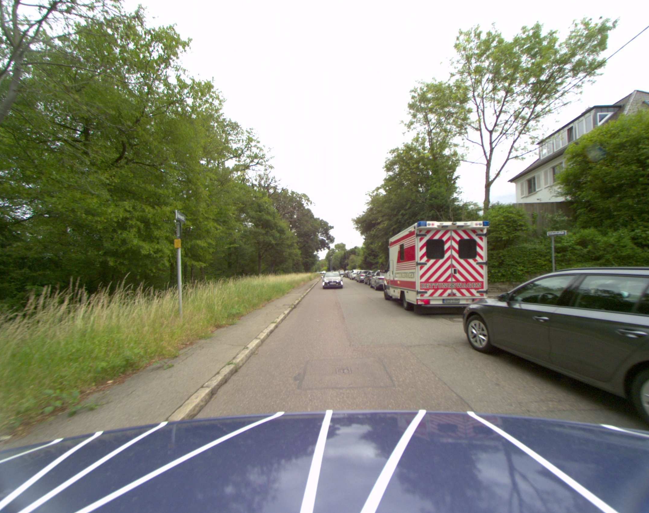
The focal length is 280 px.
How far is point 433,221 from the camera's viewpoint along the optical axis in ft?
61.7

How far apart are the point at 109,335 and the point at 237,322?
4471mm

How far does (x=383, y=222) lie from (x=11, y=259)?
73.5ft

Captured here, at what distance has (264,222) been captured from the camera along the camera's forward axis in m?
26.9

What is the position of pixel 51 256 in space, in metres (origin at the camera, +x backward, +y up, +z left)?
(-7.88, 0.00, 7.61)

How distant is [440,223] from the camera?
18206mm

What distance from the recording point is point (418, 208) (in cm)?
2157

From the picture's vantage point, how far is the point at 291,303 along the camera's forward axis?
13.5 meters

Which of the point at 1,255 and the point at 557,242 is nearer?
the point at 1,255

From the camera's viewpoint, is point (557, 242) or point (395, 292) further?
point (557, 242)

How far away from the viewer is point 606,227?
12709 mm

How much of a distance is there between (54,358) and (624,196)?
2042 centimetres

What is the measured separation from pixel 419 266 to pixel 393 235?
51.2ft

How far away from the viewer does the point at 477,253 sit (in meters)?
7.87

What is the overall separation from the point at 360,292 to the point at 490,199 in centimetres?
974

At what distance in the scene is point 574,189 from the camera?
47.5ft

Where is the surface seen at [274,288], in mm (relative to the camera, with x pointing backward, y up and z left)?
(-16424, -1928, 2968)

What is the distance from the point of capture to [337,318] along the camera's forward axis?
30.9 feet

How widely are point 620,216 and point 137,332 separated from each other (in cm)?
1856

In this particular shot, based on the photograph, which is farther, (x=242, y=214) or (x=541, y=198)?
(x=242, y=214)

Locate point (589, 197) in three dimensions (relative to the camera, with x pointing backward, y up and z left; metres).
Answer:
(-13.19, 2.82, -12.79)

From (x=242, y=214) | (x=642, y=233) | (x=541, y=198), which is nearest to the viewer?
(x=642, y=233)

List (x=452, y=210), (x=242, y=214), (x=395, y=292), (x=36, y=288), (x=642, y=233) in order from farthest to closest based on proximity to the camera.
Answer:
(x=242, y=214), (x=452, y=210), (x=642, y=233), (x=395, y=292), (x=36, y=288)
